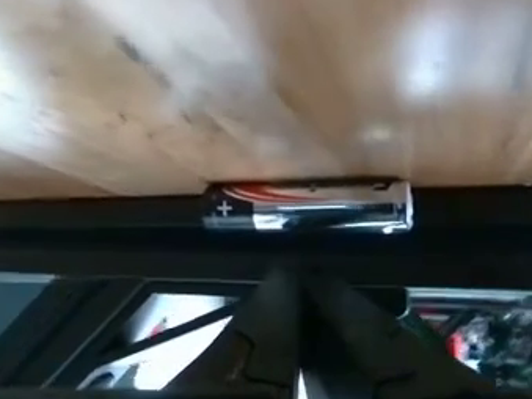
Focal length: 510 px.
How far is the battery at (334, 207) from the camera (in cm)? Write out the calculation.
Real size ≈ 4.4 cm
Endpoints: (204, 207), (411, 207)
Size in the image = 411 - 204 = 207 px
Depth = focal length * real size / size in the image = 510 * 4.4 / 207 = 10.8 cm
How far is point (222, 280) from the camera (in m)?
0.123
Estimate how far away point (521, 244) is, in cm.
10.3
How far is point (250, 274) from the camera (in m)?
0.120
